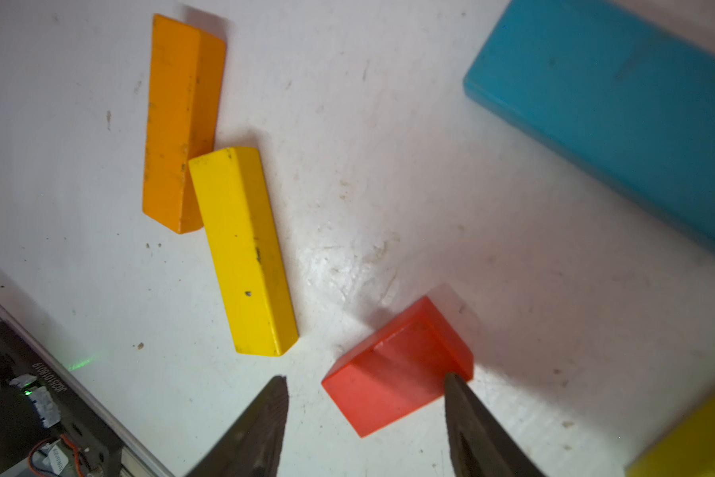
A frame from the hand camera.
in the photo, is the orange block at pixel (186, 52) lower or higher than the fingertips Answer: Higher.
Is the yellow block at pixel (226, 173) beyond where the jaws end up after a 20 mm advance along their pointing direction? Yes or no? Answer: Yes.
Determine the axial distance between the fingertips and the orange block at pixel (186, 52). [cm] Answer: 6.8
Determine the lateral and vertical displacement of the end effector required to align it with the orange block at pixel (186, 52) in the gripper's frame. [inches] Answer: 3.1 to the left, then 4.0 up
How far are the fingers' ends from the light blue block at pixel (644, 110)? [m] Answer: 0.109
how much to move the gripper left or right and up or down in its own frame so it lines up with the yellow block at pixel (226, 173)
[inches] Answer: 2.5 to the left, then 2.4 up
